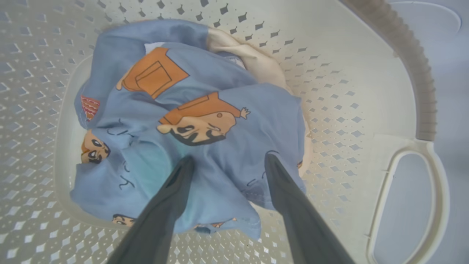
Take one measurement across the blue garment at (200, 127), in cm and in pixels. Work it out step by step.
True size ≈ 17.9 cm
Edge pixels: (78, 118), (304, 136)
Size in pixels = √((304 - 78)² + (136 - 118)²) = 227 px
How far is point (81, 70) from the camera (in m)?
0.138
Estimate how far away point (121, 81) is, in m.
0.114
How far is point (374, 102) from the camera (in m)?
0.141
